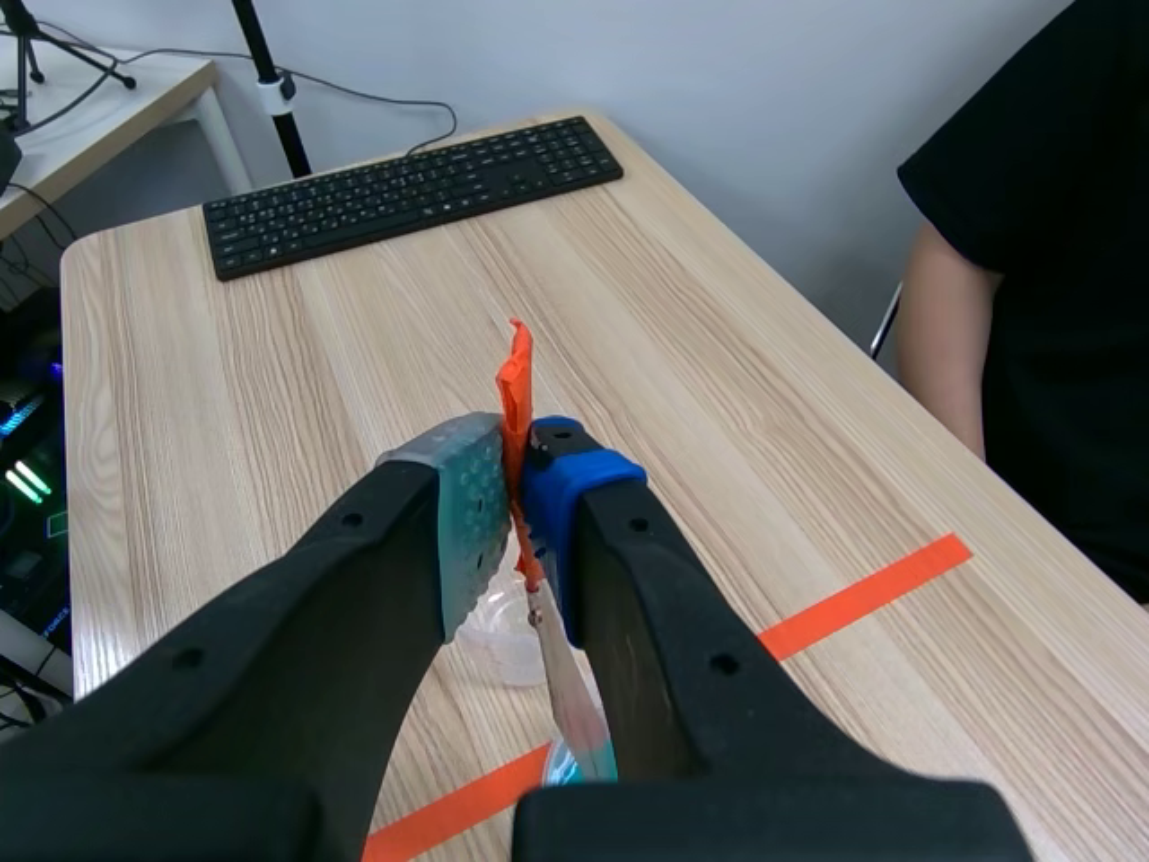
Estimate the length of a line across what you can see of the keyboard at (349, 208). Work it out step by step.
Real size ~ 42.2 cm
Edges: (208, 244), (602, 145)
Size in pixels = sqrt((602 - 208)**2 + (244 - 145)**2) = 406 px
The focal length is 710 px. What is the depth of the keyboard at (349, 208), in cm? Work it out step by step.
Depth = focal length * real size / size in pixels = 710 * 42.2 / 406 = 73.8 cm
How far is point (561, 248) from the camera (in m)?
0.69
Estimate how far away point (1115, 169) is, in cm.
51.2
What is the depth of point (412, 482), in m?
0.10
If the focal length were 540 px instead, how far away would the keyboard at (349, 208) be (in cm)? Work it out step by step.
Depth = focal length * real size / size in pixels = 540 * 42.2 / 406 = 56.1 cm
